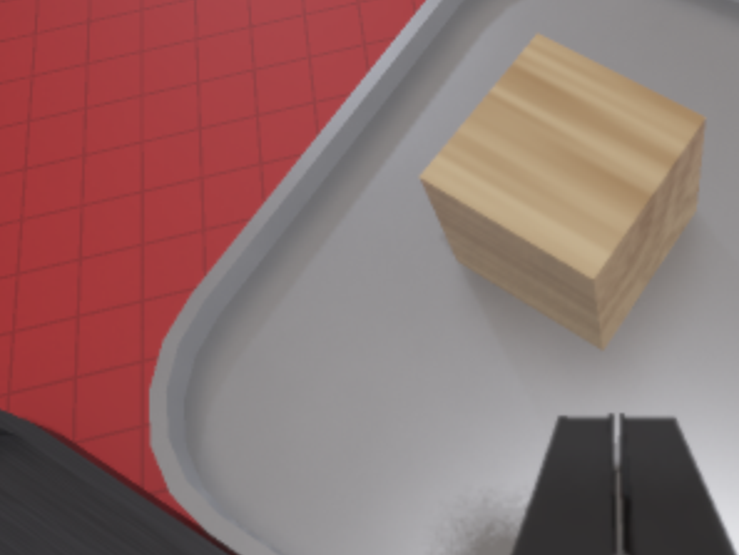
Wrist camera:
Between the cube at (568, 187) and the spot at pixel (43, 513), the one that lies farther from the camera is the spot at pixel (43, 513).
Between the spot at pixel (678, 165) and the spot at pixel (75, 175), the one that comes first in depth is the spot at pixel (678, 165).
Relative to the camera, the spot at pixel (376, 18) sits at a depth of 25.8 cm.
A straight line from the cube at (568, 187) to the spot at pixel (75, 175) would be 14.3 cm long.
